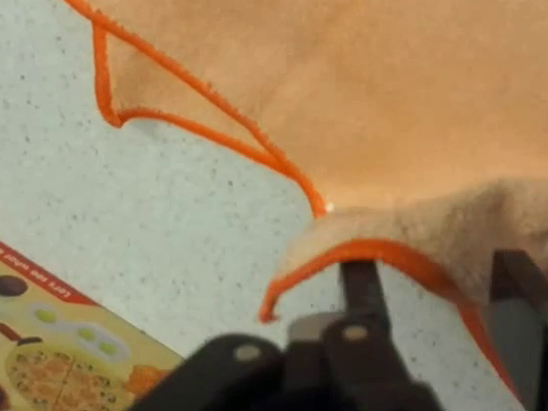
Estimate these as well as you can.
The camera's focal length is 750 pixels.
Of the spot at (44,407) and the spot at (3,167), the spot at (3,167) is lower.
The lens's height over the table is nine inches.
